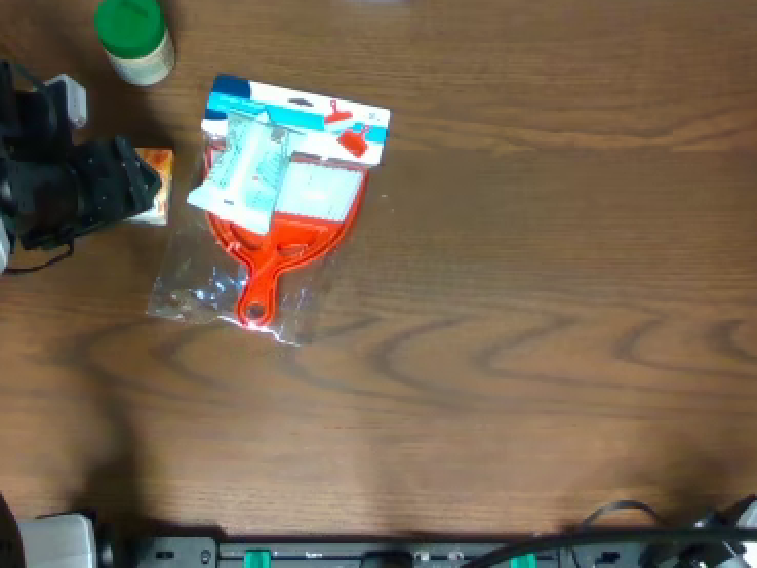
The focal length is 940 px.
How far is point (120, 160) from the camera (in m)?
0.78
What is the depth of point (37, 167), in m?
0.71
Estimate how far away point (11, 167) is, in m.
0.61
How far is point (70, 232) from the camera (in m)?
0.76
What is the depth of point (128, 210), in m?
0.76
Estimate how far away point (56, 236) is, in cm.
76.9
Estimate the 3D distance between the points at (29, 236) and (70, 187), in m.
0.08
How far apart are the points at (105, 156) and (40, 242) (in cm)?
9.6
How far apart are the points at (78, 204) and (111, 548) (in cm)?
26.4
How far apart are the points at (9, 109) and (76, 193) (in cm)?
9.0
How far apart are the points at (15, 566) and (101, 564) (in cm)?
23.1
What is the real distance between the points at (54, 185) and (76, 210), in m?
0.04
